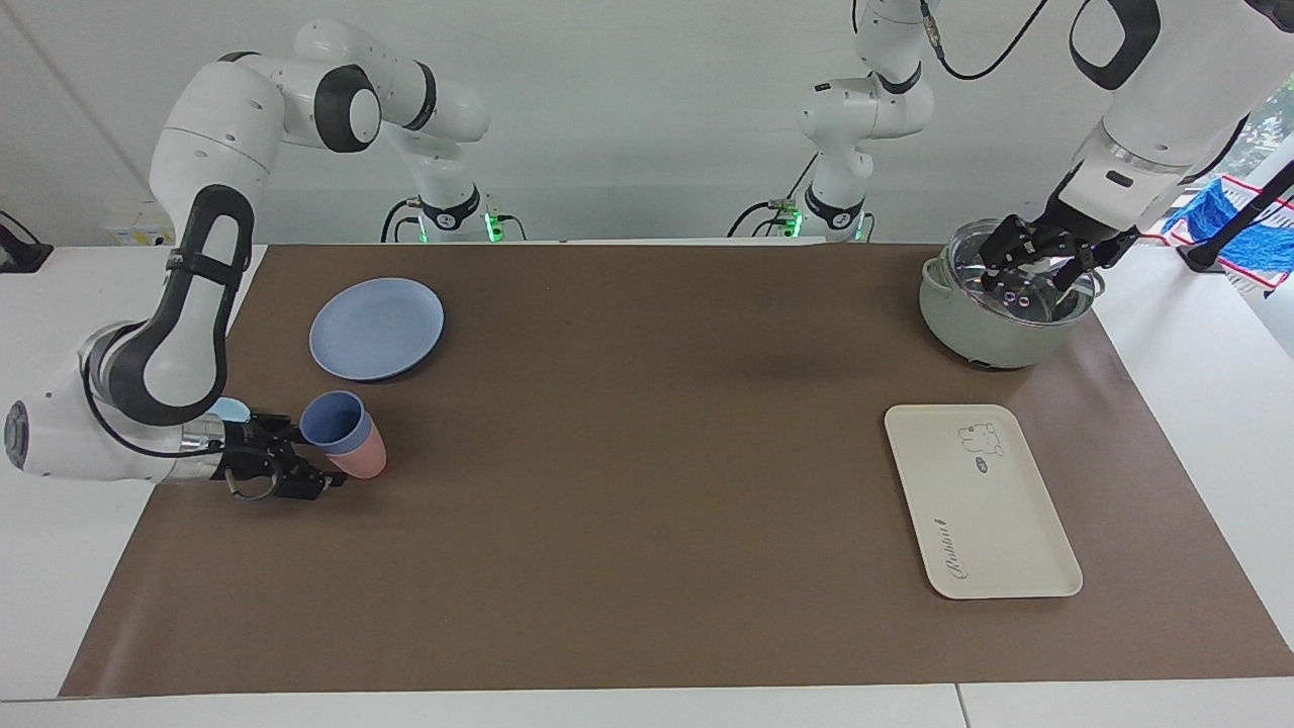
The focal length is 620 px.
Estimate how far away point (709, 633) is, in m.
0.825
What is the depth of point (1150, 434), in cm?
102.0
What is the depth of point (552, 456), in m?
0.971
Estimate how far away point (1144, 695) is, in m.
0.794
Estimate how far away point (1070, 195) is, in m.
0.557
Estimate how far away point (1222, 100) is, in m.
0.484
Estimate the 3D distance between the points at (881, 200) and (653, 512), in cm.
150.4
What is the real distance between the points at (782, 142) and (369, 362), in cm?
130.1
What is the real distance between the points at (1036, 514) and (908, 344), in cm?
33.7
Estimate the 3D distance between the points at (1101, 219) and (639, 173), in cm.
144.6
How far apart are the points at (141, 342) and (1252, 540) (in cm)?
145.3
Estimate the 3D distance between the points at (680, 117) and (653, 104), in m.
0.085
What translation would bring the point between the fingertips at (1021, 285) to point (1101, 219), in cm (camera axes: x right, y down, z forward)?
-4.4, -3.4, -19.0
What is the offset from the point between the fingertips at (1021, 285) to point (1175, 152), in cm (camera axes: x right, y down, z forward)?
0.2, -8.6, -21.4
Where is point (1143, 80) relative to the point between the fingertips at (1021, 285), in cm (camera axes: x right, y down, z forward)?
-3.0, -14.4, -22.0
